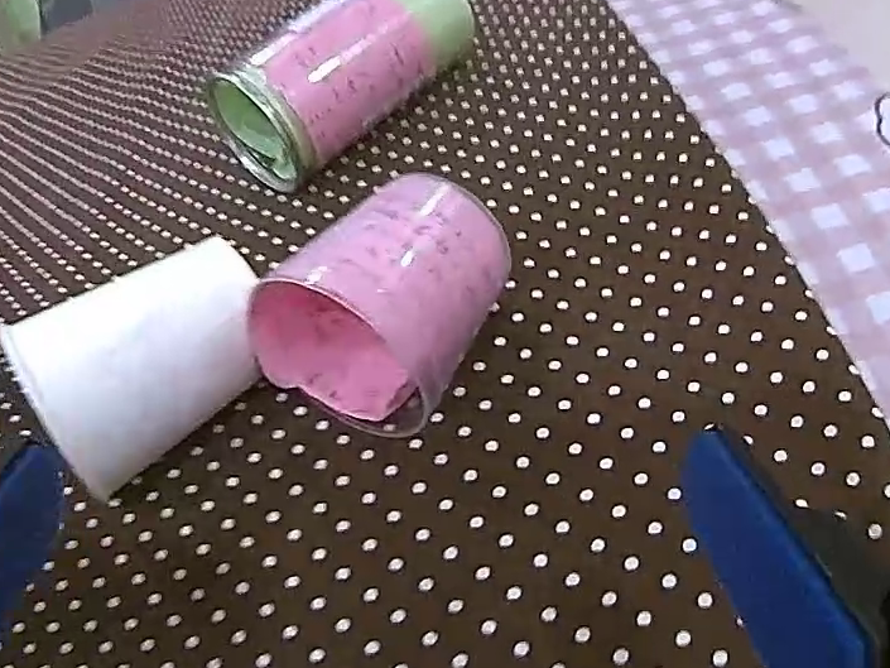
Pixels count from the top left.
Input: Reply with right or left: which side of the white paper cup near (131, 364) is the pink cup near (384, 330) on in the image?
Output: right
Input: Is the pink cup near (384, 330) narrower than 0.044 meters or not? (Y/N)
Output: N
